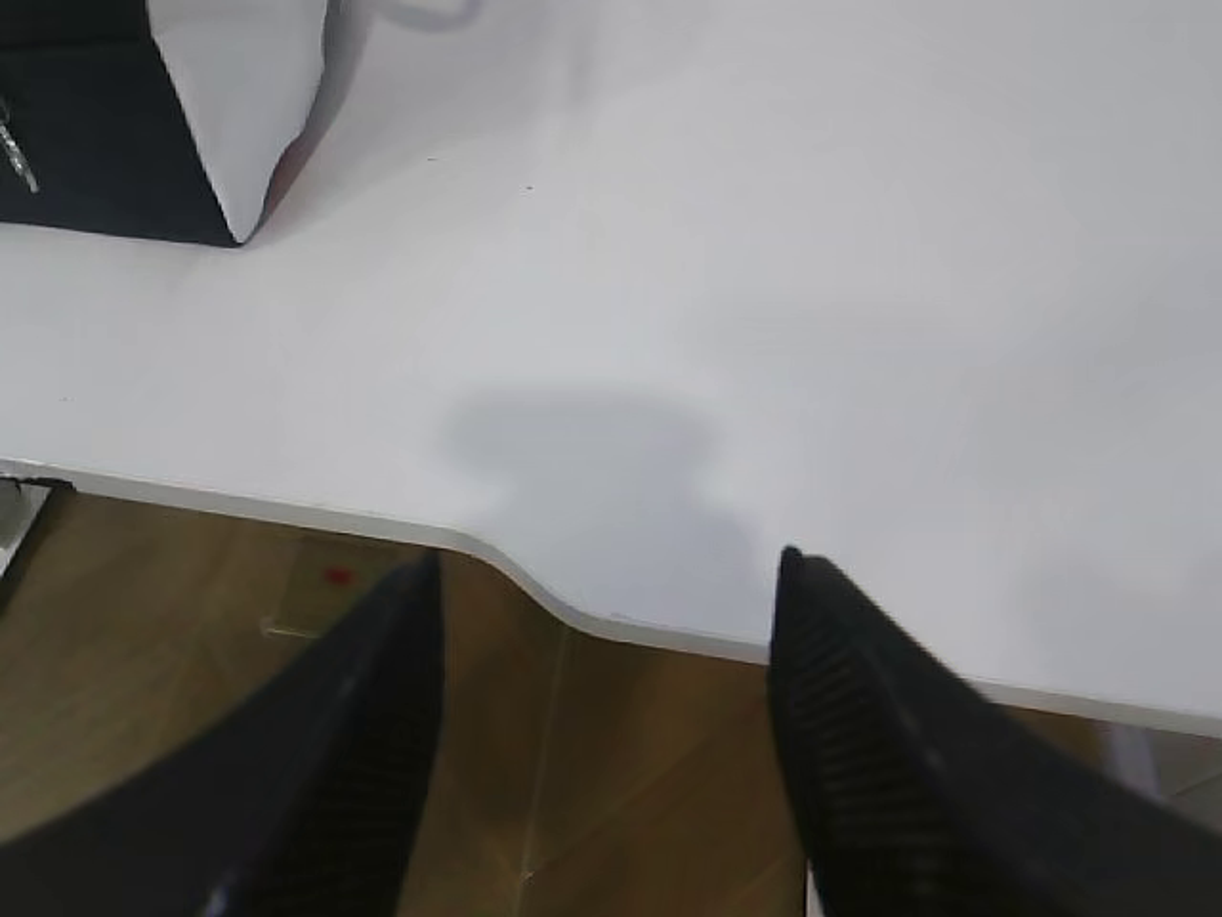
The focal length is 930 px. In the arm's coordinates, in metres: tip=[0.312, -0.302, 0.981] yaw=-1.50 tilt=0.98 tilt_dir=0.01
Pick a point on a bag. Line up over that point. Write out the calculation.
Bag: at (149, 113)
Where the gripper would land: (543, 843)
Gap right in the image ≈ -0.150 m
Gap up in the image ≈ 0.238 m
Image right, in the arm's axes = (cos(yaw), sin(yaw)) = (cos(-1.50), sin(-1.50)) = (0.071, -0.997)
Image up, in the arm's axes = (-sin(yaw), cos(yaw)) = (0.997, 0.071)
Move = gap right × image right + gap up × image up = -0.150 × (0.071, -0.997) + 0.238 × (0.997, 0.071) = (0.227, 0.166) m
Target = tip + move = (0.312, -0.302) + (0.227, 0.166) = (0.539, -0.136) m
Length of the move = √(0.227² + 0.166²) = 0.281 m
Lined up already (within 0.02 m)? 0.281 ≥ 0.02, so no
